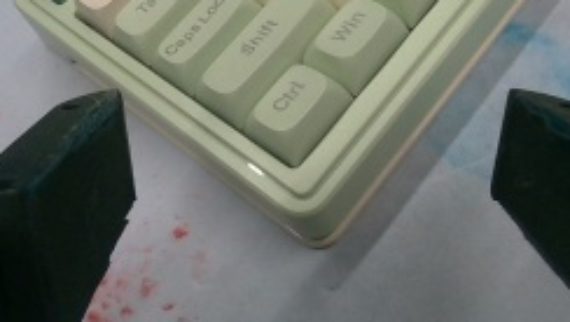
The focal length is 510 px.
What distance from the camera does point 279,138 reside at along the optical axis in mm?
118

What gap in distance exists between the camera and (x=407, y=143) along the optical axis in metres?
0.13

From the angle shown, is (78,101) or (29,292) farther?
(78,101)

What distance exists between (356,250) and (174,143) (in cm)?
6.9

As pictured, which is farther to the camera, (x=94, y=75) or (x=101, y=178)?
(x=94, y=75)

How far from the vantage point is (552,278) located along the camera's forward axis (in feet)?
0.37

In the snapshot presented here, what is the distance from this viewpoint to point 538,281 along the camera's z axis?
0.373 feet

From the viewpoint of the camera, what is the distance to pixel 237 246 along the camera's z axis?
0.14m

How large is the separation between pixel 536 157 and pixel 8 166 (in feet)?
0.29

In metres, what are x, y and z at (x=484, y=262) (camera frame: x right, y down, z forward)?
(0.047, 0.024, 0.119)

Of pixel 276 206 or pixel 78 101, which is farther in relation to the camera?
pixel 276 206

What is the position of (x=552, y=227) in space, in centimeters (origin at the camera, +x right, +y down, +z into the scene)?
(4.6, 1.2, 8.7)

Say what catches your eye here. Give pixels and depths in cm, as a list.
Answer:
- keyboard (283, 50): 12.8 cm

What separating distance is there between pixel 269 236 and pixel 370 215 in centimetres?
2.8

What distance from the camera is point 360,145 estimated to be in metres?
0.12

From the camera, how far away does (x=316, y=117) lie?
0.12m

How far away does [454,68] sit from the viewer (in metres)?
0.13
